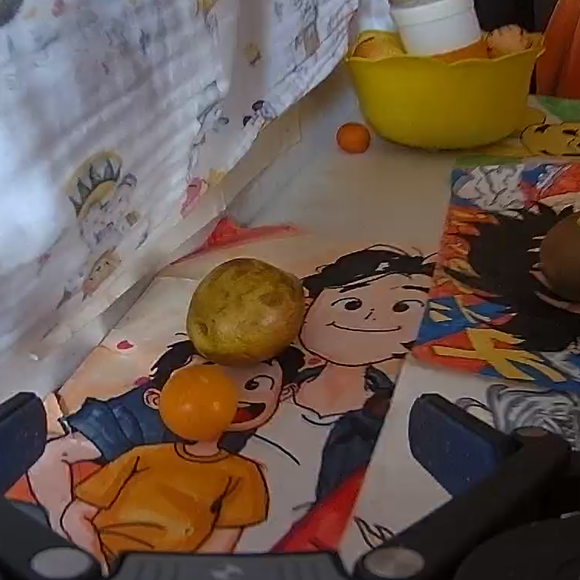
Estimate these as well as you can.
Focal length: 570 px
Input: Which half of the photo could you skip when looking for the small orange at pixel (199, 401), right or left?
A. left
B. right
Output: B
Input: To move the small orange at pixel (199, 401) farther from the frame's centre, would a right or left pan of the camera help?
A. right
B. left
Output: A
